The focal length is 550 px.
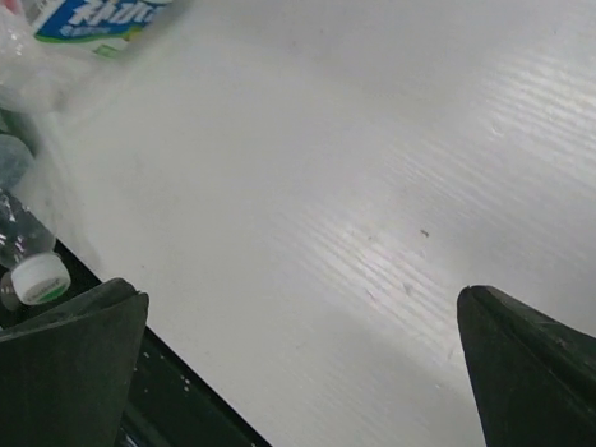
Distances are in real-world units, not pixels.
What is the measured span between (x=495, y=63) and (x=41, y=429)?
0.225m

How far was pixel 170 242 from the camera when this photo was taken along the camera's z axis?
1.123 ft

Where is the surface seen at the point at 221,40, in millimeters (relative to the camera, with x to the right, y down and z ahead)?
(-45, -107, 324)

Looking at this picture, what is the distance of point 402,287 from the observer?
26.3 centimetres

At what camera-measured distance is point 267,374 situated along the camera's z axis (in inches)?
11.90

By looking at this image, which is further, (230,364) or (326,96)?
(230,364)

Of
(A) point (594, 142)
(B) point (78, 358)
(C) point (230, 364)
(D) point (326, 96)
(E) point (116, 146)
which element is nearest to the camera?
(B) point (78, 358)

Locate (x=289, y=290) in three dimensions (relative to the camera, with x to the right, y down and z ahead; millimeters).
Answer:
(-5, 36, 296)

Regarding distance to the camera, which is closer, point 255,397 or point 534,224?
point 534,224

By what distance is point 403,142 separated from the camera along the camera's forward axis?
26.4cm

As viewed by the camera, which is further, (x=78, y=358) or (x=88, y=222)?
(x=88, y=222)

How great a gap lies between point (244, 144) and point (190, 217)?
0.187 feet

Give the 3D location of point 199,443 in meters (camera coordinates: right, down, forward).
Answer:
(-0.058, 0.131, 0.327)

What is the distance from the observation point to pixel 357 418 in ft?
0.897

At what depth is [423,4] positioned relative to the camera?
260 mm

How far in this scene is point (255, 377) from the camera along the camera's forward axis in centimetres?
30.6

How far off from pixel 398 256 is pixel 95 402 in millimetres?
175

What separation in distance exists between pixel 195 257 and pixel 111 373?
8.07 inches

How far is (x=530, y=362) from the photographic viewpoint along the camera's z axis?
10.2cm

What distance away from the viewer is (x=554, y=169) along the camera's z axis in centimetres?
22.9

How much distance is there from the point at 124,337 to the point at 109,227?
0.250 m

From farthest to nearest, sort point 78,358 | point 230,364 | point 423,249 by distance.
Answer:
point 230,364
point 423,249
point 78,358

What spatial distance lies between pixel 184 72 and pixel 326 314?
172 millimetres
